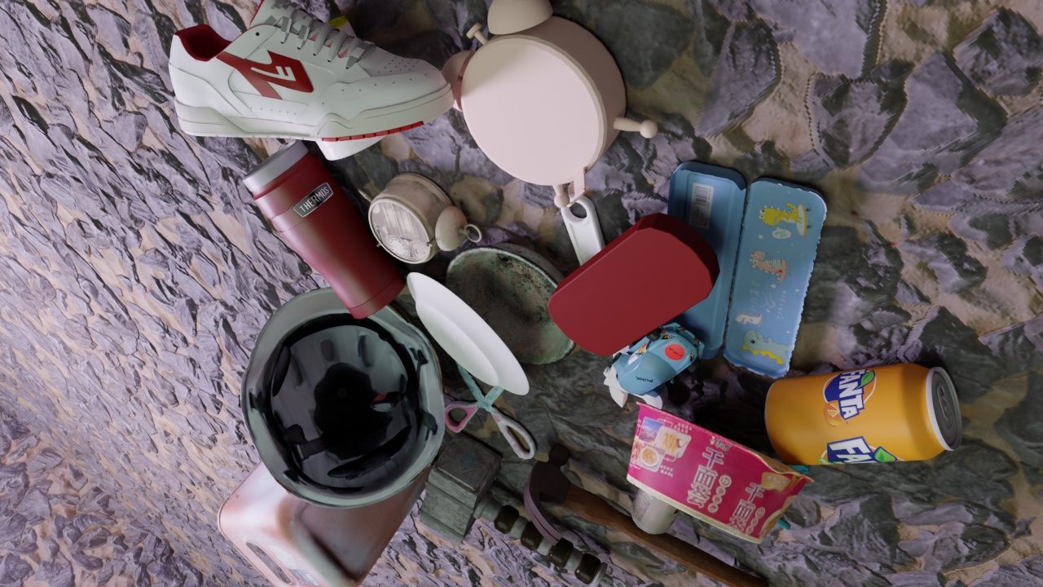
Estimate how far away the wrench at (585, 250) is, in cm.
75.6
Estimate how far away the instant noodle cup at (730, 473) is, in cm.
72.1
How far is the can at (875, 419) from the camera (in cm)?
64.5
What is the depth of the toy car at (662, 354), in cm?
73.5
